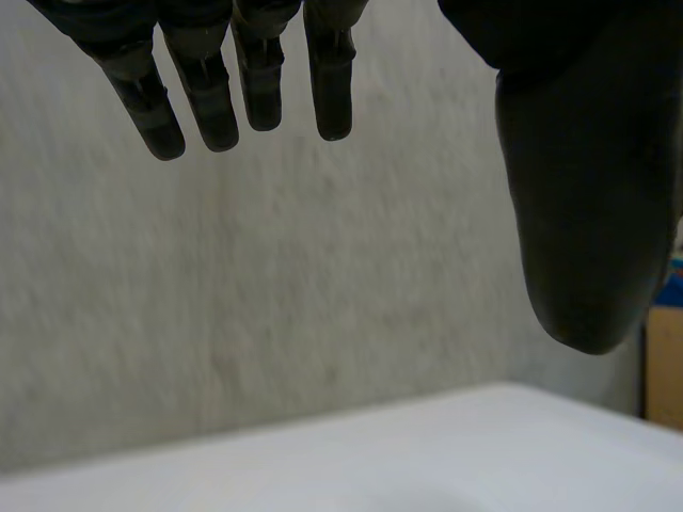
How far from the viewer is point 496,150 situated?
0.91m

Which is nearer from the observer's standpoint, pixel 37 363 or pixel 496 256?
pixel 37 363

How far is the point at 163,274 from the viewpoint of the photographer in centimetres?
59.2

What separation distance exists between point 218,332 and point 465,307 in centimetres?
50.4

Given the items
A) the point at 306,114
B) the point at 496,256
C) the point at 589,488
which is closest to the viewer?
the point at 589,488

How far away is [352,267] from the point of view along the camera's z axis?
739 millimetres

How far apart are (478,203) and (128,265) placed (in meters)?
0.67

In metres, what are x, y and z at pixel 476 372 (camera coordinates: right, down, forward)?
(0.284, 0.240, 0.884)

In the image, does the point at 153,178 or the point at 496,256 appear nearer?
the point at 153,178

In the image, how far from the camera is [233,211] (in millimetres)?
639

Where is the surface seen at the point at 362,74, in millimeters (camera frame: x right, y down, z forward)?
(35, -332, 747)

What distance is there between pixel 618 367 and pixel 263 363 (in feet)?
3.34

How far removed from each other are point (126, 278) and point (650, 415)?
4.425 ft

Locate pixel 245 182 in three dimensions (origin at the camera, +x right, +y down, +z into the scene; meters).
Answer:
(-0.149, -0.119, 0.648)

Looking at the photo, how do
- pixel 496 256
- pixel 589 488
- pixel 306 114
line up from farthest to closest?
pixel 496 256, pixel 306 114, pixel 589 488

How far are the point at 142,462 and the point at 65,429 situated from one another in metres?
0.11

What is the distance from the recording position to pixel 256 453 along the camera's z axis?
0.58 meters

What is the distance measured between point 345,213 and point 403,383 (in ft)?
1.11

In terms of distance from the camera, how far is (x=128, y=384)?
0.57m

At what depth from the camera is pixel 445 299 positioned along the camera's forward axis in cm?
84.1

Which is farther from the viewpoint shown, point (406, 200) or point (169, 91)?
point (406, 200)

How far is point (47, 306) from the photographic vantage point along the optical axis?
1.726ft

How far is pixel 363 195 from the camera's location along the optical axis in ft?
2.46
